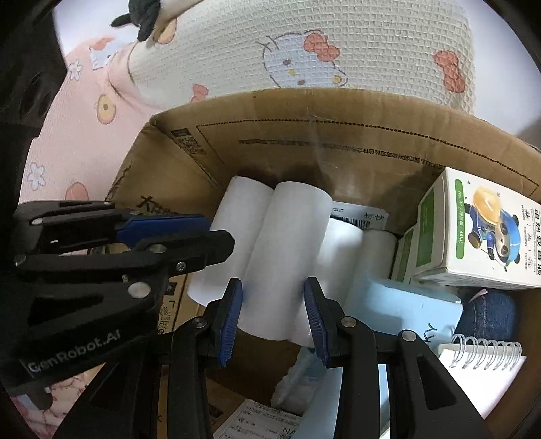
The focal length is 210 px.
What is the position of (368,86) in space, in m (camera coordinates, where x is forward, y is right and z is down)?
(0.191, 0.117, -0.171)

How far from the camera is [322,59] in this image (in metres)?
0.17

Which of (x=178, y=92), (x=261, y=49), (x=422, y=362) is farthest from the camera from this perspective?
(x=178, y=92)

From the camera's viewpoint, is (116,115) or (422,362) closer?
(422,362)

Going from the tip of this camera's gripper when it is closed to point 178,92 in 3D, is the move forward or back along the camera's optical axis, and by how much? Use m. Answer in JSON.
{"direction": "forward", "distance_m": 0.110}

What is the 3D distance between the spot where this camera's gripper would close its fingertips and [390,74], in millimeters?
254

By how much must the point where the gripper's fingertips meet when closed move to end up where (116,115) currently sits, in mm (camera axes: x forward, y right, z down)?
(139, -295, -246)

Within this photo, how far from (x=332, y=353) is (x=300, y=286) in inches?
2.49

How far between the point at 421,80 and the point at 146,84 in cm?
37.3

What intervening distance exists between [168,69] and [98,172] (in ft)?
0.93

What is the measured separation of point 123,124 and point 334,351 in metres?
0.47

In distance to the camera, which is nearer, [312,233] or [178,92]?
[312,233]

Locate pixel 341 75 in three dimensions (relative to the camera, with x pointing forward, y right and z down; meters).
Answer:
(0.188, 0.082, -0.179)

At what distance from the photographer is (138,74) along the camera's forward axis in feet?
0.64

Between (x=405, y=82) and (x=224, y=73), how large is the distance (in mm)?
226

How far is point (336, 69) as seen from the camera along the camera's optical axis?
0.600ft

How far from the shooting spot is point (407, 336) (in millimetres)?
62

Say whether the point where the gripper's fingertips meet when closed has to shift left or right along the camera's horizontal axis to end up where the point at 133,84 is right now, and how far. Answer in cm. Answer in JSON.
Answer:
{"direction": "left", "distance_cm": 21.7}

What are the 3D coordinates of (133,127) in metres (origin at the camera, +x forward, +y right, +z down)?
(0.310, -0.276, -0.196)

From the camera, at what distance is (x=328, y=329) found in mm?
73

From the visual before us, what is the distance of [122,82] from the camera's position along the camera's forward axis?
200mm

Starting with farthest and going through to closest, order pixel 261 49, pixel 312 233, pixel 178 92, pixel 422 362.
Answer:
pixel 178 92 > pixel 261 49 > pixel 312 233 > pixel 422 362

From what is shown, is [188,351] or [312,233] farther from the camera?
[312,233]

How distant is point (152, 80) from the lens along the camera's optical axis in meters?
0.21

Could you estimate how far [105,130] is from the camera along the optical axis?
0.947 ft

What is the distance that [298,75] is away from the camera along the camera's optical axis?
20.4cm

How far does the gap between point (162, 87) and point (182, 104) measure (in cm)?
4.6
